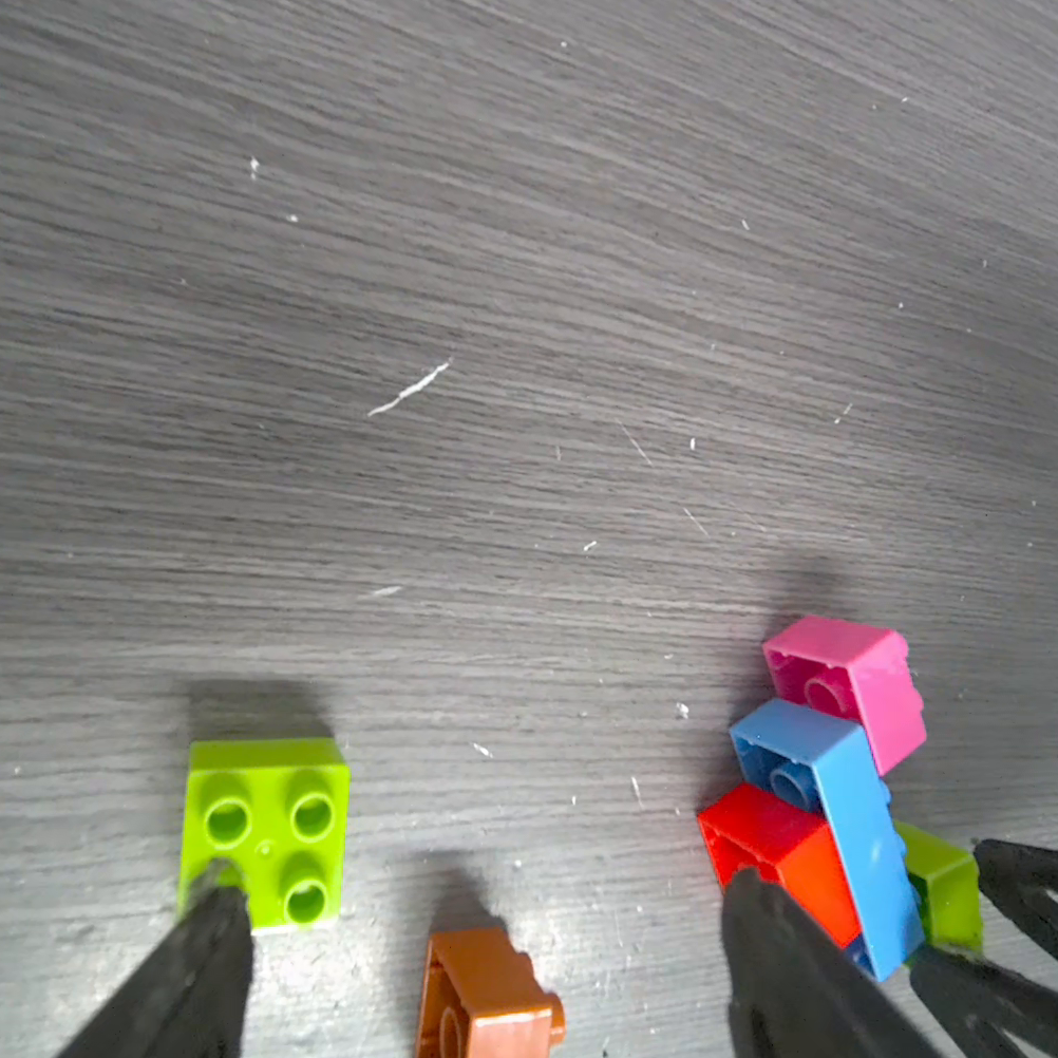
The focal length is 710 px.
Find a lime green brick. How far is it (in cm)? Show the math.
Location: (267, 791)
Opposite edges: (185, 826), (344, 837)
Size in the image = √((344 − 185)² + (837 − 826)²) = 159 px
Real size ≈ 3.0 cm
Distance = focal length × real size / size in the image = 710 × 3.0 / 159 = 13.4 cm
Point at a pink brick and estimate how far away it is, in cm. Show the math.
Location: (837, 663)
Opposite edges: (828, 713), (892, 630)
Size in the image = √((892 − 828)² + (713 − 630)²) = 105 px
Real size ≈ 2.6 cm
Distance = focal length × real size / size in the image = 710 × 2.6 / 105 = 17.6 cm
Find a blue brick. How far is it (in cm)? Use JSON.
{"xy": [803, 755], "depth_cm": 17.9}
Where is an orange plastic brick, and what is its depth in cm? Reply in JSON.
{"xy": [493, 1023], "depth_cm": 14.3}
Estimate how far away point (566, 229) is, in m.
0.186
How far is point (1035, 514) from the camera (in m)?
0.257
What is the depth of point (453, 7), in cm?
17.4
